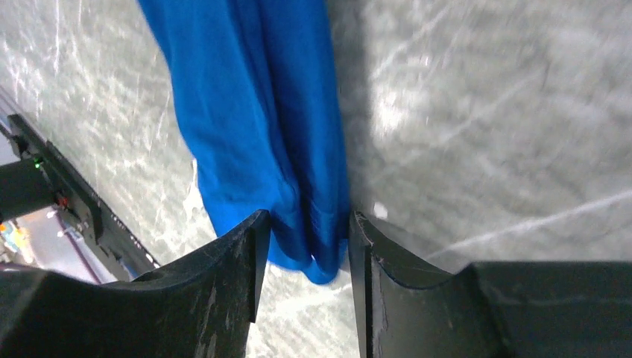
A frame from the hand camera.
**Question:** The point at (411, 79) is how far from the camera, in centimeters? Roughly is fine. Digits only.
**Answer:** 11

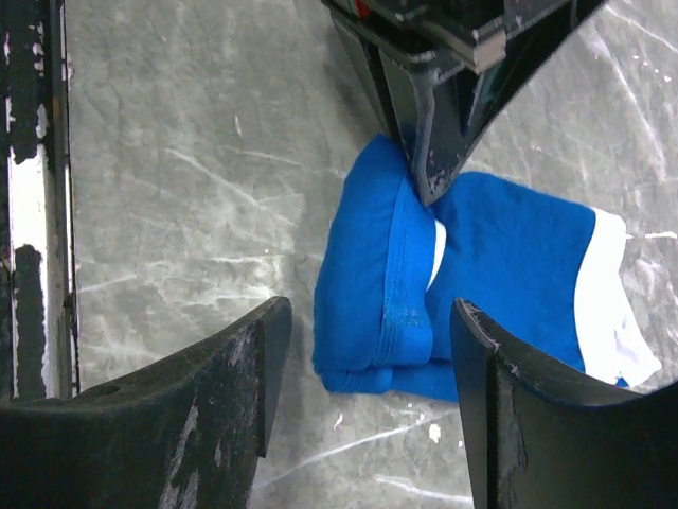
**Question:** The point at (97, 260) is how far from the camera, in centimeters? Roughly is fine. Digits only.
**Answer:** 17

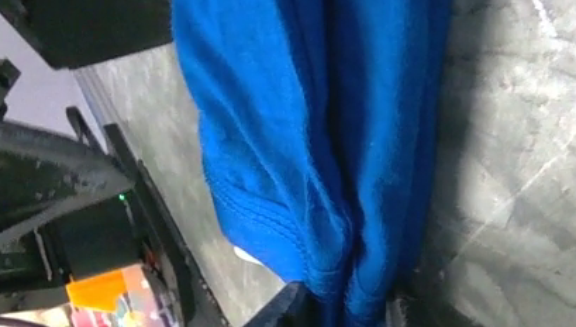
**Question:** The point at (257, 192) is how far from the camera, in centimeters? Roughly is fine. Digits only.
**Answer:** 17

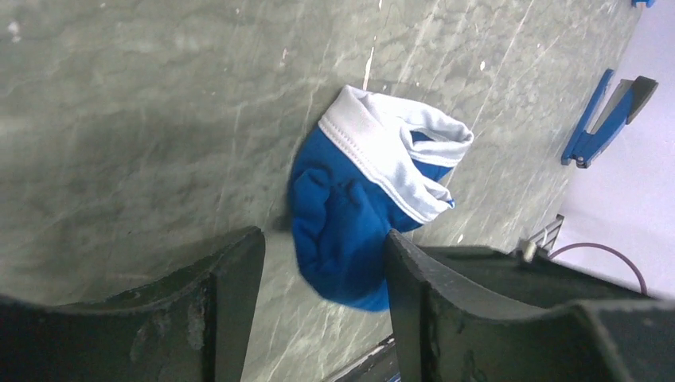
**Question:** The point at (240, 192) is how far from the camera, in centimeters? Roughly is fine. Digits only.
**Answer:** 14

